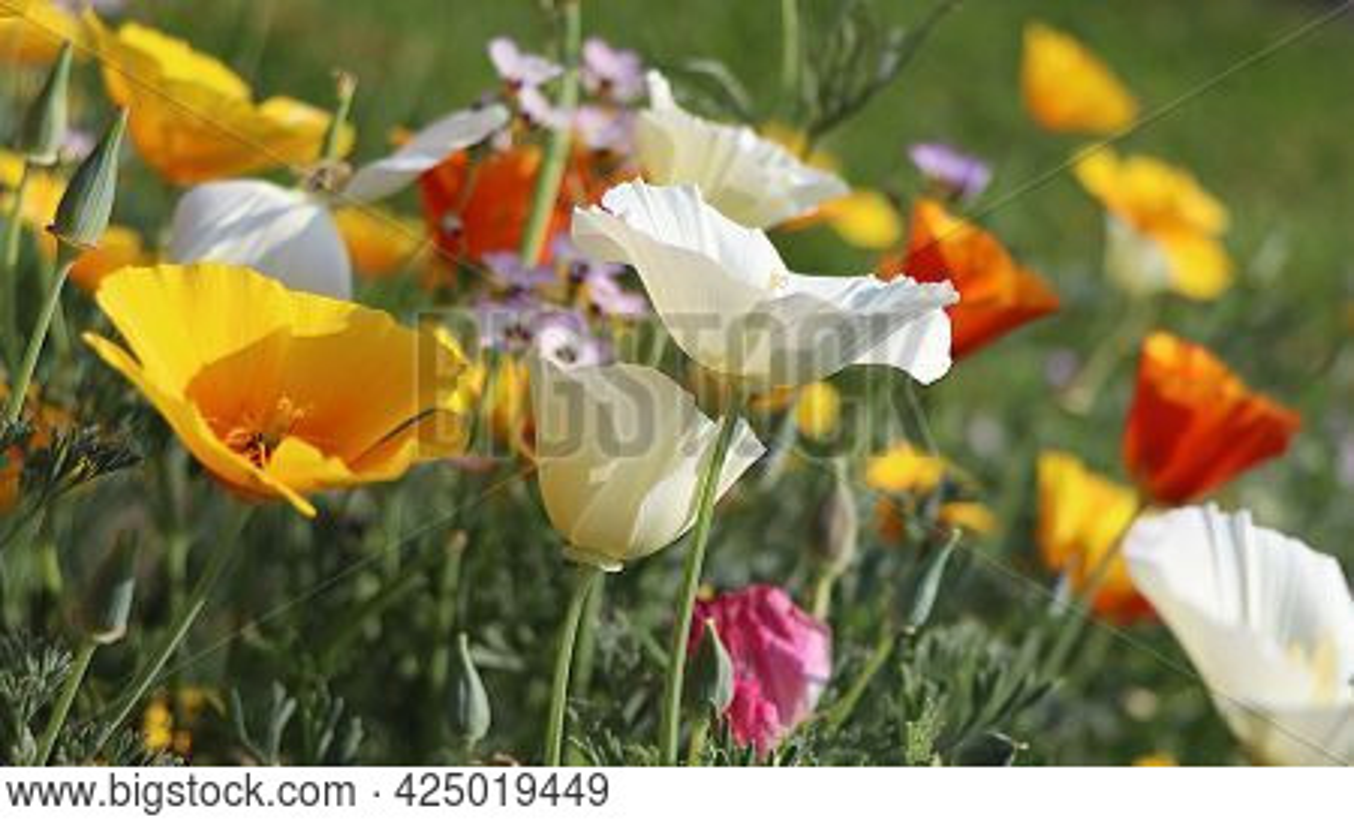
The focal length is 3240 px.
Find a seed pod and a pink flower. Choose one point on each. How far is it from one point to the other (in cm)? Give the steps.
Seed pod: pixel (91, 193), depth: about 48.9 cm
Pink flower: pixel (768, 660), depth: about 53.0 cm
Gap in the image plane: about 12.7 cm
Depth gap = 53.0 - 48.9 = 4.1 cm
Total distance = sqrt(gap in the image plane^2 + depth gap^2) = sqrt(12.7^2 + 4.1^2) = 13.3 cm
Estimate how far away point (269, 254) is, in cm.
55.3
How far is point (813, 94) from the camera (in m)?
0.63
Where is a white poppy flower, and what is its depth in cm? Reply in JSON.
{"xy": [762, 293], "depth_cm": 46.5}
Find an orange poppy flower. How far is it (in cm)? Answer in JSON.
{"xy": [1196, 422], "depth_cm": 62.0}
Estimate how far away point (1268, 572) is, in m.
0.50
